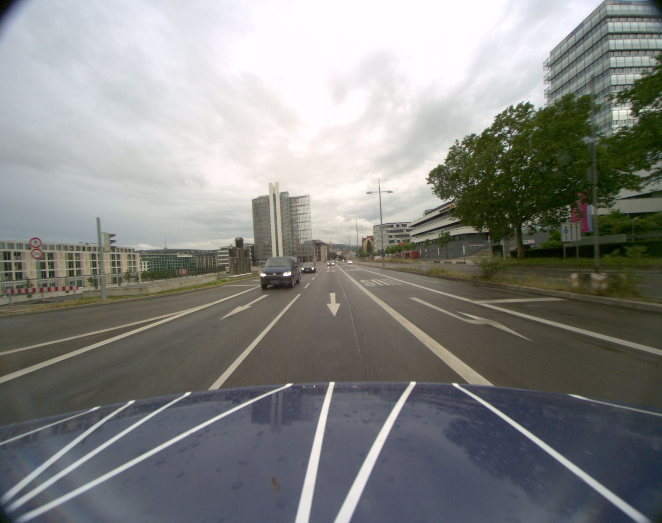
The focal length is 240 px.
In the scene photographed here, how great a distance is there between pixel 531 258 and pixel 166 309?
4091 cm

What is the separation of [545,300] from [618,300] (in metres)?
1.82

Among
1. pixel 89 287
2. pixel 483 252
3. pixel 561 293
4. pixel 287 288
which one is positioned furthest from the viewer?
pixel 483 252

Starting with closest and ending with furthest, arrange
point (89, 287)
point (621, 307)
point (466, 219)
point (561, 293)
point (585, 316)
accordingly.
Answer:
1. point (621, 307)
2. point (585, 316)
3. point (561, 293)
4. point (89, 287)
5. point (466, 219)

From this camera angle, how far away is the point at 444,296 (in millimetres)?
11342

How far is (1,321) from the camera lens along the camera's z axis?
8.92 m

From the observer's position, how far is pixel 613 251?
74.3 feet

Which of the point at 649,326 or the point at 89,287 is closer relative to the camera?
the point at 649,326

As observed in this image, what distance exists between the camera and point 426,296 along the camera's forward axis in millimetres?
11508

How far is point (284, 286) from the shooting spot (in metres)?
13.9

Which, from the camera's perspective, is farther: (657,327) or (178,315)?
(178,315)

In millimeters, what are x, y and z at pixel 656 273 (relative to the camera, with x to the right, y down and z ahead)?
(20364, 744, 14847)

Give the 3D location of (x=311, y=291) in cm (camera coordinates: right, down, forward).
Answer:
(-109, 168, 1329)

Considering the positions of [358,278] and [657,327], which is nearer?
[657,327]

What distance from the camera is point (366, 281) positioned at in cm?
2128

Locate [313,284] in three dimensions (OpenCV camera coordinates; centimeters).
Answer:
(-128, 163, 1708)

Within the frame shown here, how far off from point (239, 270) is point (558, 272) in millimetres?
28744

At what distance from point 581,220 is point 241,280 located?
1375 inches

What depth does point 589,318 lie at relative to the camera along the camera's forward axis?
7082 millimetres

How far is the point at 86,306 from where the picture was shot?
11.0m

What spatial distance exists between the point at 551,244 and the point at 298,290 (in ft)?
138

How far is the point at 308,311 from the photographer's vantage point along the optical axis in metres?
8.03

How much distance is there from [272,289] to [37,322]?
29.5ft
